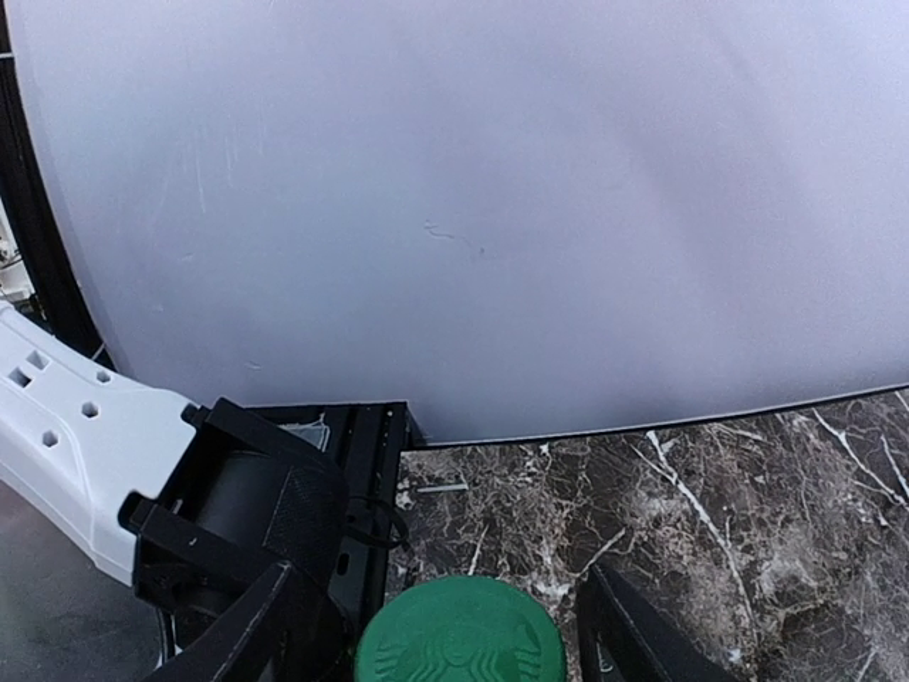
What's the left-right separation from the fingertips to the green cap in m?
Right: 0.002 m

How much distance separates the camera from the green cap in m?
About 0.082 m

